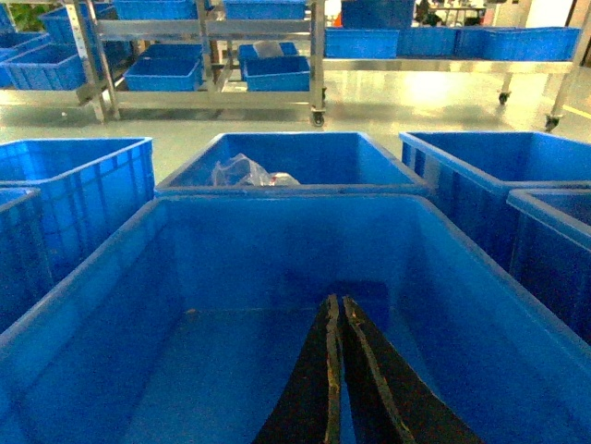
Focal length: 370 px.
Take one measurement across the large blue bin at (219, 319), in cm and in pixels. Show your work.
Actual size ≈ 31.6 cm
Opposite edges: (20, 319), (557, 319)
Size in pixels = 557 − 20 = 537 px
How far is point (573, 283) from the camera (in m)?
0.353
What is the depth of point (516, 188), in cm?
45.5
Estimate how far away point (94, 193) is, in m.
0.628
